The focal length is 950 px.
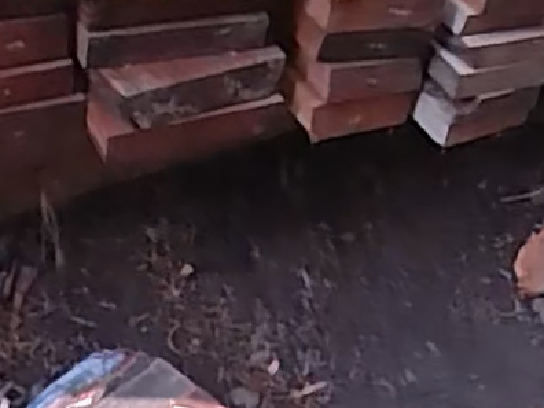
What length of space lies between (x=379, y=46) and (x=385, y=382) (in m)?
0.391

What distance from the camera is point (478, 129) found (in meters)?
1.035

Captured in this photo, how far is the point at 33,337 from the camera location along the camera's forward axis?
1019 mm

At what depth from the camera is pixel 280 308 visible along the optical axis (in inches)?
44.52

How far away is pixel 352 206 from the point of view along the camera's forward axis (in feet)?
4.144

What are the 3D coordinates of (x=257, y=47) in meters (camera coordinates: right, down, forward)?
(-0.016, -0.160, 0.962)

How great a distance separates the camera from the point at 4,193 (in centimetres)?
100.5

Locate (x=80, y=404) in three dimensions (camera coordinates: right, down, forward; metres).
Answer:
(-0.183, 0.190, 0.887)

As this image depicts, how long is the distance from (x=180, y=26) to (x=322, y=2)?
5.47 inches

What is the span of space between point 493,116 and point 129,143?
390mm

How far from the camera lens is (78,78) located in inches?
36.34

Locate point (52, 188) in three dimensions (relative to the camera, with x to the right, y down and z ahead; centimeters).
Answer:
(-25.7, -1.8, 108.7)

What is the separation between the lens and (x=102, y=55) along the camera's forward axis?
2.984 feet

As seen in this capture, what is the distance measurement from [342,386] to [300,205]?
0.259 m

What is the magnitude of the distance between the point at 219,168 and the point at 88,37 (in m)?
0.362

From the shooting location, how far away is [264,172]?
4.056 feet

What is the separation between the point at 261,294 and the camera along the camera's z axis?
3.716 feet
